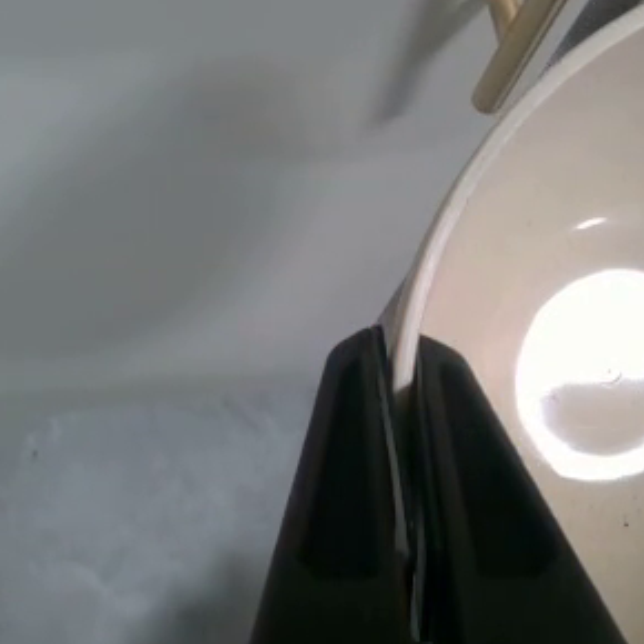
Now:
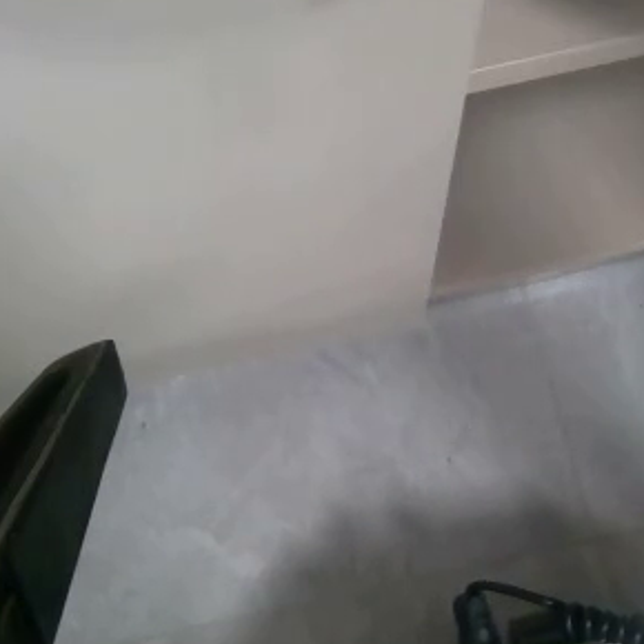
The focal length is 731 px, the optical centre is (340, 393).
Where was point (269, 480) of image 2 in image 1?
[162, 521]
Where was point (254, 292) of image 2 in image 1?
[196, 343]
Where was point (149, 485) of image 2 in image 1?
[35, 516]
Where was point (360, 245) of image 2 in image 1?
[308, 315]
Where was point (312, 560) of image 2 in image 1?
[197, 604]
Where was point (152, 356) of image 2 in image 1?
[70, 389]
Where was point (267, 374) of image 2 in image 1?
[169, 414]
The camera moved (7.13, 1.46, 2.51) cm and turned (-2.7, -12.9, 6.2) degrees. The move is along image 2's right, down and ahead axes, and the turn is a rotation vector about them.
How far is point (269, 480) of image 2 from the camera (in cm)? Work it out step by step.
Same point in image 1: (162, 521)
Lens distortion: small
Corrected for the turn = (162, 521) rotated by (2.7, 12.9, -6.2) degrees = (343, 492)
Parallax in x = 343 - 269 = 74 px
Pixels from centre = 343 - 340 = 3 px
Depth = (focal length * move right - pixels from centre * move ahead) / parallax = (731 * 7.13 - 3 * 2.51) / 74 = (5212.03 - 7.53) / 74 = 5204.5 / 74 = 70.3 cm
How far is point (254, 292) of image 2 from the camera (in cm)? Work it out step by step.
Same point in image 1: (196, 343)
Lens distortion: small
Corrected for the turn = (196, 343) rotated by (2.7, 12.9, -6.2) degrees = (356, 316)
Parallax in x = 356 - 254 = 102 px
Pixels from centre = 356 - 340 = 16 px
Depth = (focal length * move right - pixels from centre * move ahead) / parallax = (731 * 7.13 - 16 * 2.51) / 102 = (5212.03 - 40.16) / 102 = 5171.87 / 102 = 50.7 cm
